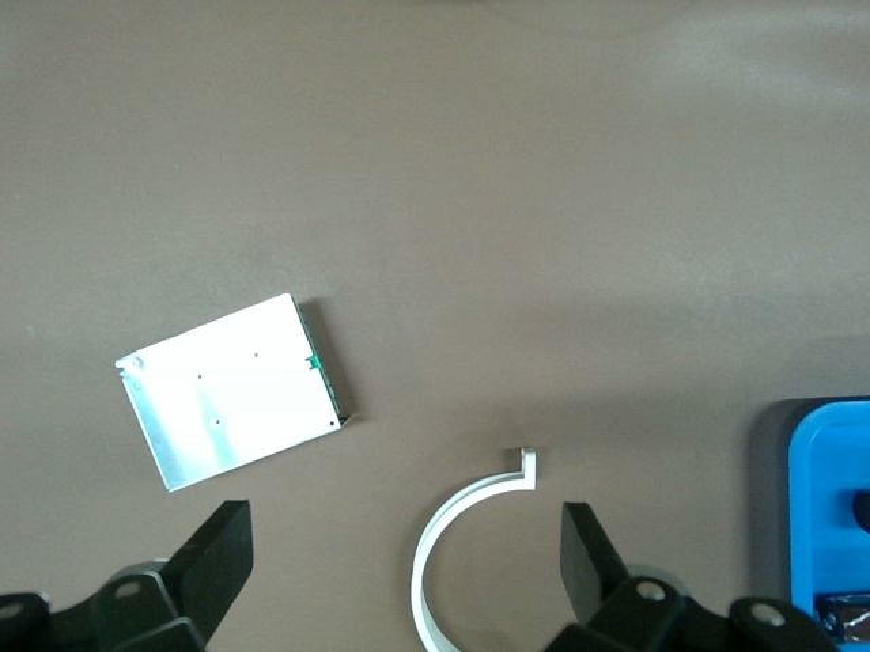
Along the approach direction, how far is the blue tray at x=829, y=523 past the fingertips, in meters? Approx. 0.219 m.
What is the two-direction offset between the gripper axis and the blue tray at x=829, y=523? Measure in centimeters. Right 30.2 cm, then down 10.1 cm.
